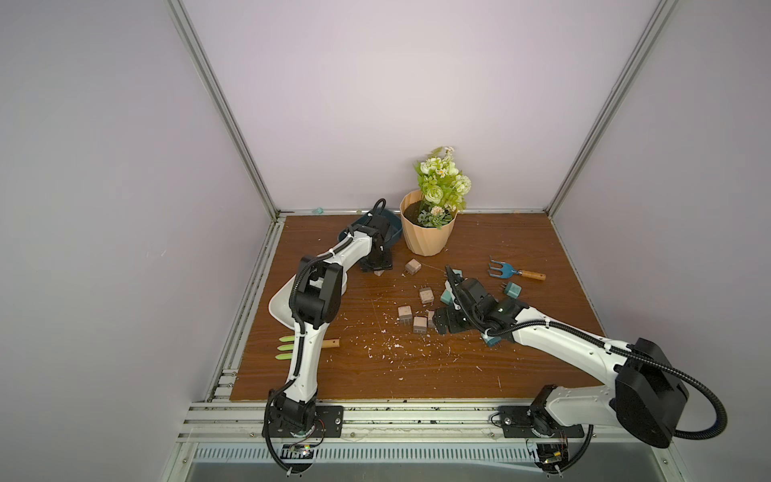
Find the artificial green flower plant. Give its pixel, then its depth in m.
(444, 188), 0.919 m
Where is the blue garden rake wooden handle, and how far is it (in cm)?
(508, 270), 104.7 cm
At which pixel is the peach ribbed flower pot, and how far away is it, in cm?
(424, 240), 99.1 cm
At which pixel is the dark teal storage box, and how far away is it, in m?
(393, 219), 1.138 m
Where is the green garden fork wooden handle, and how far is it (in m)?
(327, 344), 0.865 m
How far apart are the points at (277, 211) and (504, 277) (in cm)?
96.8
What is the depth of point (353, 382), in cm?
81.4
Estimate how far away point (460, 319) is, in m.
0.730
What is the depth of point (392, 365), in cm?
84.4
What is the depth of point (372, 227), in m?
0.873
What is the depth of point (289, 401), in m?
0.647
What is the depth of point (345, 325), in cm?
92.3
